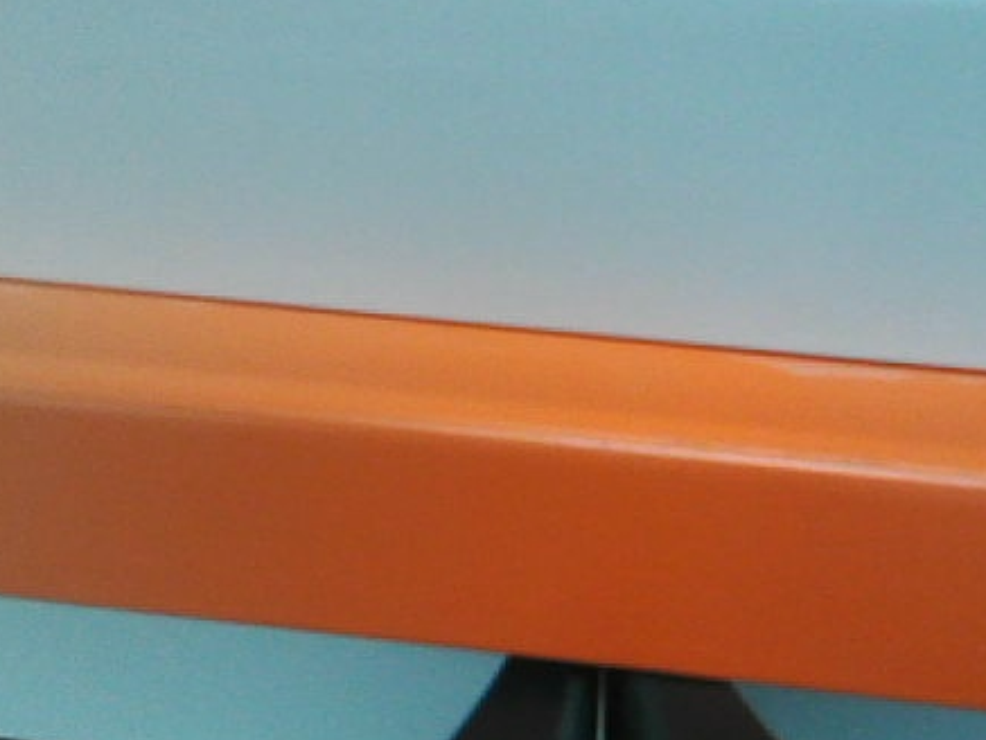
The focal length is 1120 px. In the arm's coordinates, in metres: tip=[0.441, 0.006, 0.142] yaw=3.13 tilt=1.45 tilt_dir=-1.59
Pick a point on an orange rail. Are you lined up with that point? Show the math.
Orange rail: pixel (599, 515)
Spot straight below the gripper: (601, 661)
Offset right in the picture ≈ -0.003 m
Offset up in the picture ≈ -0.007 m, after correcting for the viewing angle (in raw pixels, the point is above the landing spot)
Picture right, in the arm's axes = (cos(yaw), sin(yaw)) = (cos(3.13), sin(3.13)) = (-1.000, 0.012)
Picture up, in the arm's axes = (-sin(yaw), cos(yaw)) = (-0.012, -1.000)
Move = offset right × picture right + offset up × picture up = -0.003 × (-1.000, 0.012) + (-0.007) × (-0.012, -1.000) = (0.003, 0.007) m
Goal = tip + move = (0.441, 0.006) + (0.003, 0.007) = (0.444, 0.013) m
Distance to move = √(0.003² + 0.007²) = 0.008 m
Lined up (within 0.02 m)? 0.008 < 0.02, so yes
